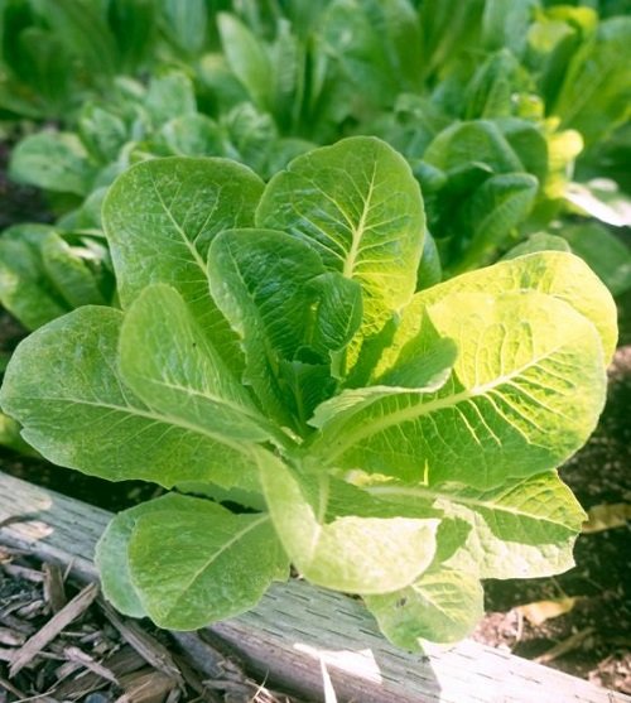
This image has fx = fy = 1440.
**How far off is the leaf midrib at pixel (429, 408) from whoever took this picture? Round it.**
around 27 in

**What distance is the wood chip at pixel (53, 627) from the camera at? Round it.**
around 29 in

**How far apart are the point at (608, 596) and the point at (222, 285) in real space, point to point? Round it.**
around 12 in

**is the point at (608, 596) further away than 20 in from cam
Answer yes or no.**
yes

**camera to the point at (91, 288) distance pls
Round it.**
around 34 in

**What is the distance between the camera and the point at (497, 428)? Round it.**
around 27 in

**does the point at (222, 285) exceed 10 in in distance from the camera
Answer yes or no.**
yes

